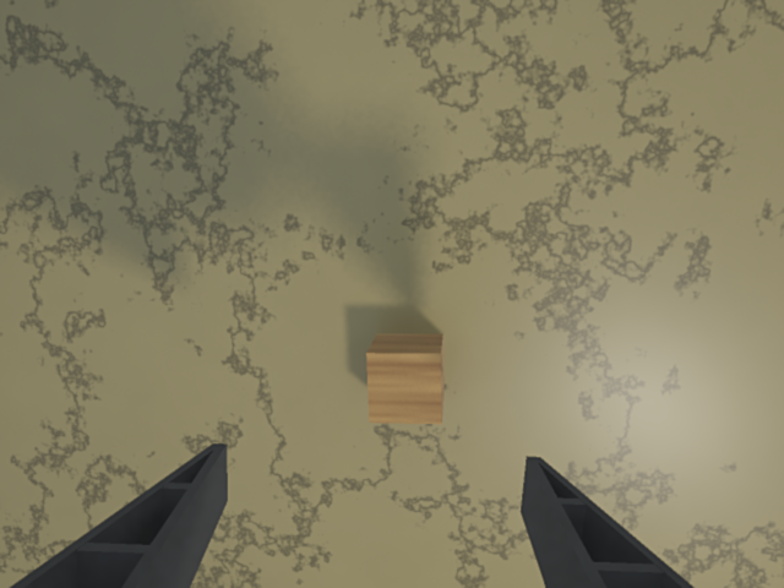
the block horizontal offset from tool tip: right 0.010 meters
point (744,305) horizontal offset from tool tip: right 0.143 meters
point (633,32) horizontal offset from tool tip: right 0.094 meters
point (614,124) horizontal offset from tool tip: right 0.089 meters
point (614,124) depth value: 0.223 meters
